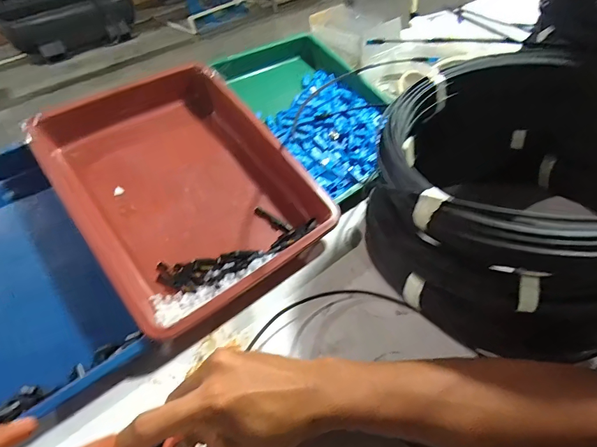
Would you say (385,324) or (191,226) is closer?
(385,324)

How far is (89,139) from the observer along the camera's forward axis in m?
0.520

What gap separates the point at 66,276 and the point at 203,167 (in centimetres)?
21.8

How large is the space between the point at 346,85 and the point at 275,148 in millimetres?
225

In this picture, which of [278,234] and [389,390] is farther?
[278,234]

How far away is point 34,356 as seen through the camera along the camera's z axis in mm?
400

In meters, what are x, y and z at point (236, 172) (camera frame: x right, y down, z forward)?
(-0.088, -0.073, 0.534)

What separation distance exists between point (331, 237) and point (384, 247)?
12.3 cm

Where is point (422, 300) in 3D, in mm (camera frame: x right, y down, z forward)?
(122, 76, 369)

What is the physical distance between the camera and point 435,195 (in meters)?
0.298

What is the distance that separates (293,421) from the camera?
24.9cm

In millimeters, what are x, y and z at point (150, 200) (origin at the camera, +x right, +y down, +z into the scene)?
(-198, -31, 504)

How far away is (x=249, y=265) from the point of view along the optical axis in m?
0.469

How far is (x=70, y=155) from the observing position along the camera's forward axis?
19.91 inches

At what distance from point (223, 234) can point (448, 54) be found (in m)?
0.559

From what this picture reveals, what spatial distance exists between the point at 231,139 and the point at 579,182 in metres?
0.465

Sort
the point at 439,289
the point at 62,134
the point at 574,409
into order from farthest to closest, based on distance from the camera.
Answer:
the point at 62,134, the point at 439,289, the point at 574,409

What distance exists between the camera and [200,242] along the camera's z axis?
18.98 inches

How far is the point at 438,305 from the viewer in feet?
1.174

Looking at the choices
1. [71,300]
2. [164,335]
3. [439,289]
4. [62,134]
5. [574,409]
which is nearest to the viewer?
[574,409]

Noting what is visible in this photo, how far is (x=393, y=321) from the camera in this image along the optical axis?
40.4 centimetres

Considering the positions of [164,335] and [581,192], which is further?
[581,192]

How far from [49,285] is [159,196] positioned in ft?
0.543
